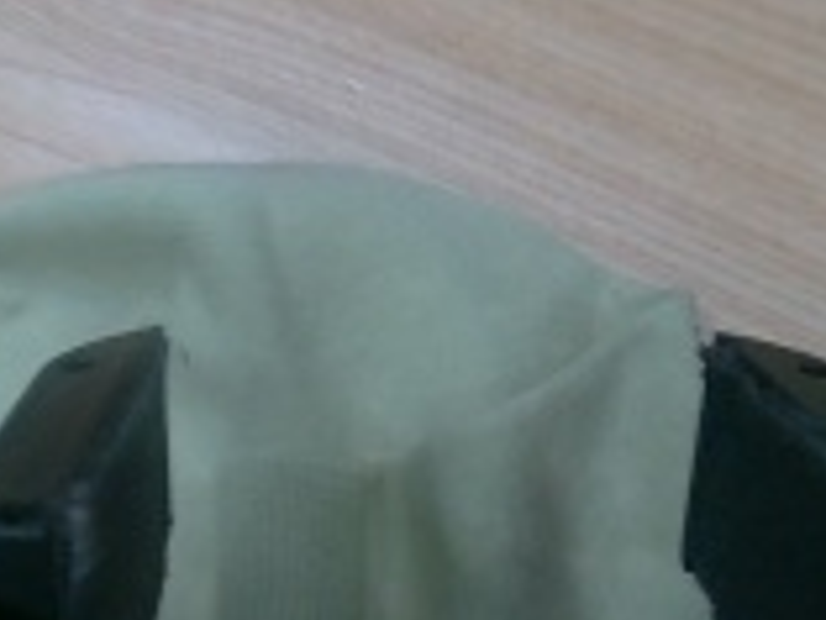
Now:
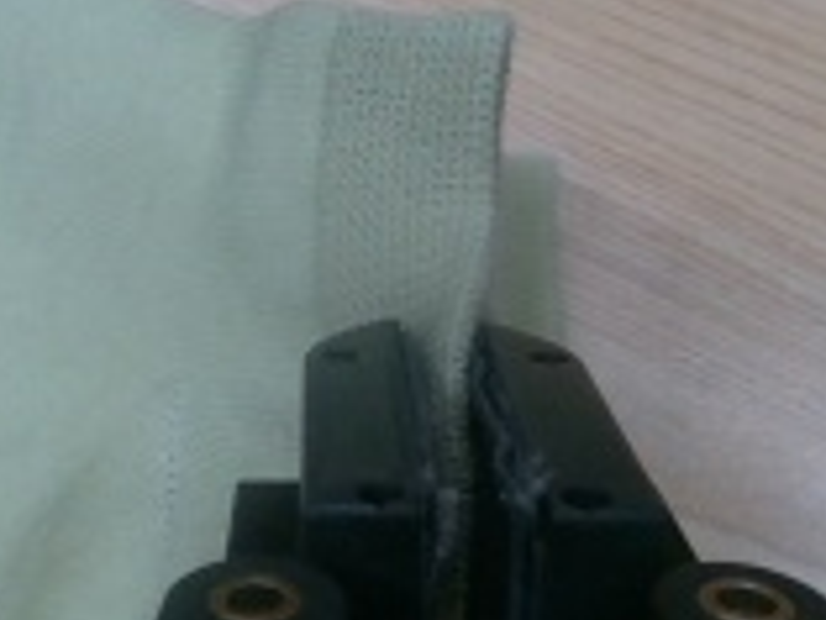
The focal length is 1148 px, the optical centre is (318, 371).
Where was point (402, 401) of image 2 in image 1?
on the gripper
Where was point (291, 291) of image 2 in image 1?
moved
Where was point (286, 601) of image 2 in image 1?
on the gripper
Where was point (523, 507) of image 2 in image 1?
on the gripper
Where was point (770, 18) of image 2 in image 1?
out of view
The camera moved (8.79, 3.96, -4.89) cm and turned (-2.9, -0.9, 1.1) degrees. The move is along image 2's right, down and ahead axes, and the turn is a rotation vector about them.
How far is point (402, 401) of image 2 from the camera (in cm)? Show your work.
In image 1: it moves with the camera, so can't triangulate
Depth by eye ≈ 9.0 cm
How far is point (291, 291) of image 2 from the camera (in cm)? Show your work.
In image 1: it moved, so can't triangulate
Depth by eye ≈ 11.3 cm
